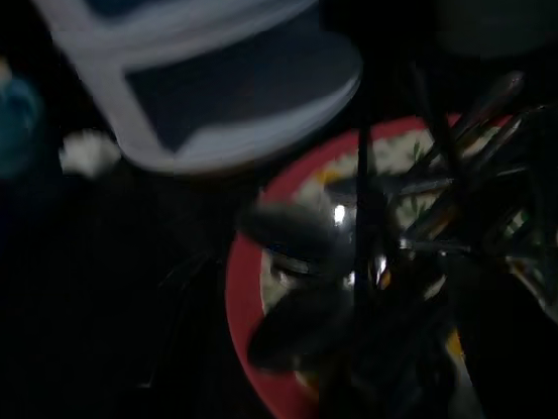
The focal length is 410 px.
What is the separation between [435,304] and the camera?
15.7 centimetres

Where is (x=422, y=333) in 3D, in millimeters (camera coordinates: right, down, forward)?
(54, 46, 152)

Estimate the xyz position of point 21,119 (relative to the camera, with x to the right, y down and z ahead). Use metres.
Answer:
(-0.216, -0.076, 0.348)

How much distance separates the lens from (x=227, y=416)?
172 mm

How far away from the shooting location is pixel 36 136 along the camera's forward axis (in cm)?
35.2

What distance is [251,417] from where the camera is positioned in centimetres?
16.9

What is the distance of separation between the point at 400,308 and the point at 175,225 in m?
0.172

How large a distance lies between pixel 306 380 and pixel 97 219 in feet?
0.720

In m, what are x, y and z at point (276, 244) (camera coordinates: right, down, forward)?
(-0.001, 0.018, 0.208)

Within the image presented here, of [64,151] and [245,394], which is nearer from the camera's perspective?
[245,394]

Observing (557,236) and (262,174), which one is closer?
(557,236)

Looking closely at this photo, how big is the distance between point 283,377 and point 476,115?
18.0 cm

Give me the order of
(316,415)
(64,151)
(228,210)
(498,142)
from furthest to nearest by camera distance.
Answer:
(64,151) > (228,210) > (498,142) > (316,415)

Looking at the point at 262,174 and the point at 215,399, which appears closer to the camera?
the point at 215,399

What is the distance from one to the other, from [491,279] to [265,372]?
11.0cm

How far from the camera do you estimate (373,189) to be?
0.724 ft

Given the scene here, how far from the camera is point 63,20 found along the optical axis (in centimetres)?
24.4

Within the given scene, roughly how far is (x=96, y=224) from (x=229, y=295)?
153mm

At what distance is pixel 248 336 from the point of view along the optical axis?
186 mm

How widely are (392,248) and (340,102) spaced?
149 millimetres

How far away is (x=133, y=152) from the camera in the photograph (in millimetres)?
313

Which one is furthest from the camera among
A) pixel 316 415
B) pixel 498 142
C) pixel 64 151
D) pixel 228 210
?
pixel 64 151

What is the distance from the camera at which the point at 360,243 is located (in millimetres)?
194
